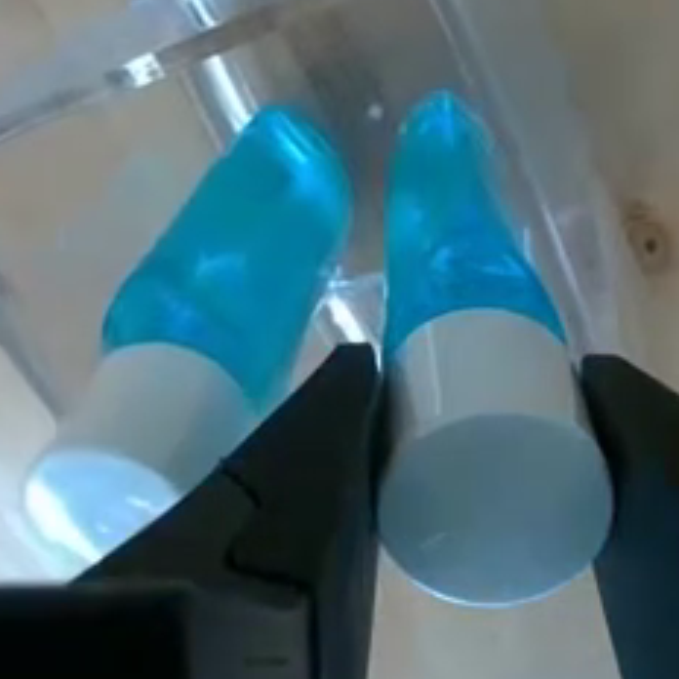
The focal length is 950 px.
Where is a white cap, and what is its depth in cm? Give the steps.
Location: (496, 481)
Endpoints: (494, 311), (494, 604)
Apparent size = 604 - 311 = 293 px
Actual size: about 2.7 cm
Distance from the camera = focal length * actual size / apparent size = 950 * 2.7 / 293 = 8.8 cm
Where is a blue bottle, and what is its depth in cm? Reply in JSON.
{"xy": [218, 299], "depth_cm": 11.8}
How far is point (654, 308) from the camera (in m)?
0.181
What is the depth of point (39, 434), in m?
0.222
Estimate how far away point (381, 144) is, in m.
0.174
